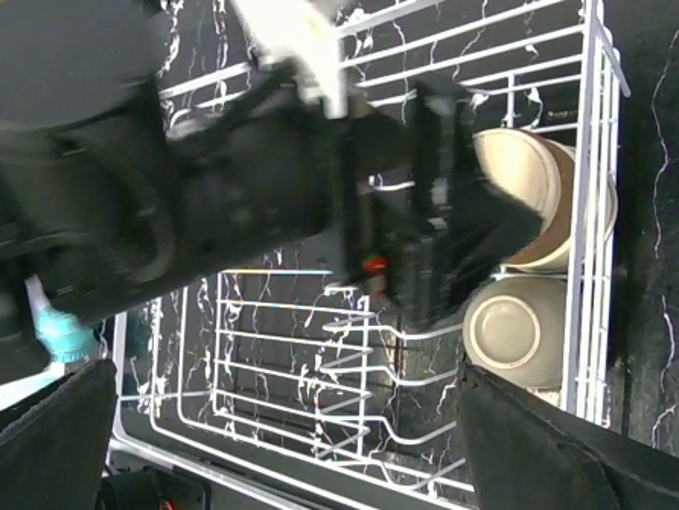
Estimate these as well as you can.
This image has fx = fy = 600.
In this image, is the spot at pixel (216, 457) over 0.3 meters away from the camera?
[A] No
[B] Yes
B
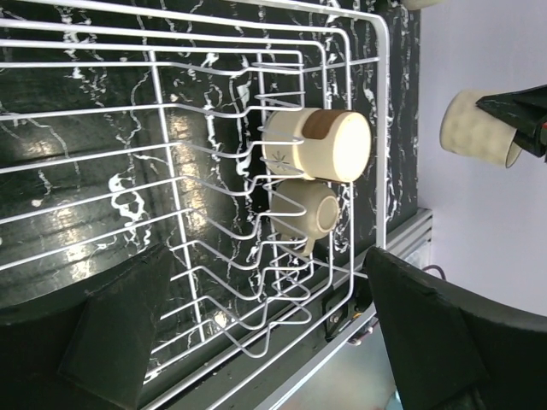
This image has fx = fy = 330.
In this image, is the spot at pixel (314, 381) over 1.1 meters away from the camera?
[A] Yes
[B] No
B
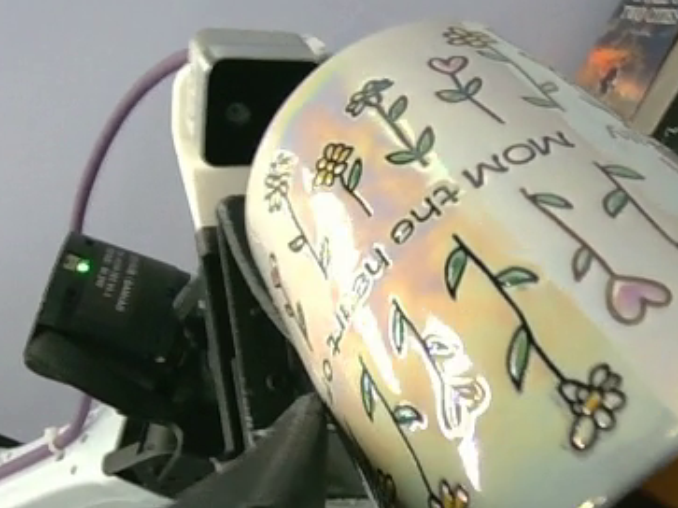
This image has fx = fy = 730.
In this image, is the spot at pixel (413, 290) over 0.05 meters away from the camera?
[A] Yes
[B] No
A
